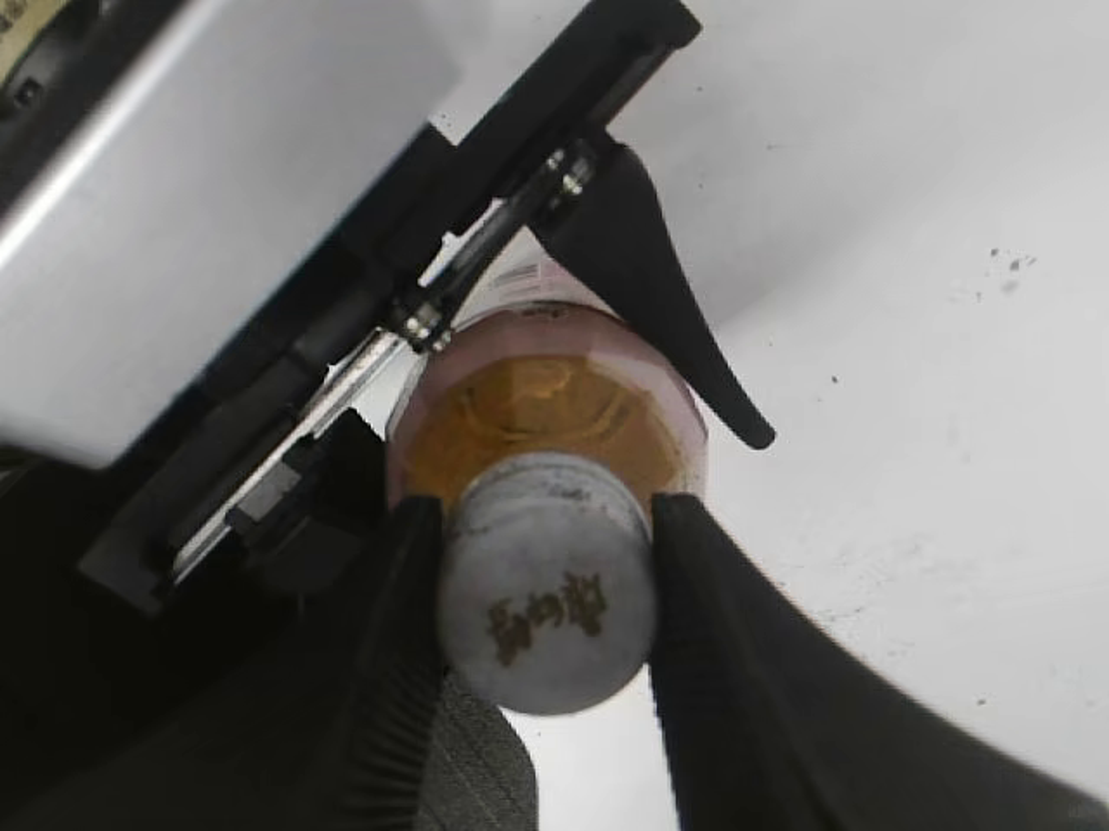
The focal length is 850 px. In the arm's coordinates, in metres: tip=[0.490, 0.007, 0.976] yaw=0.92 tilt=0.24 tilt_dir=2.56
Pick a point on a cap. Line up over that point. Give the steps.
Cap: at (550, 603)
Where the gripper would land: (550, 562)
Gap right in the image ≈ 0.000 m
Gap up in the image ≈ 0.001 m
Image right, in the arm's axes = (cos(yaw), sin(yaw)) = (cos(0.92), sin(0.92)) = (0.606, 0.796)
Image up, in the arm's axes = (-sin(yaw), cos(yaw)) = (-0.796, 0.606)
Move = gap right * image right + gap up * image up = 0.000 * (0.606, 0.796) + 0.001 * (-0.796, 0.606) = (-0.001, 0.001) m
New position = tip + move = (0.490, 0.007) + (-0.001, 0.001) = (0.489, 0.008) m
Distance to move = sqrt((-0.001)^2 + 0.001^2) = 0.001 m
Lined up to begin with (within 0.02 m)? 0.001 < 0.02, so yes
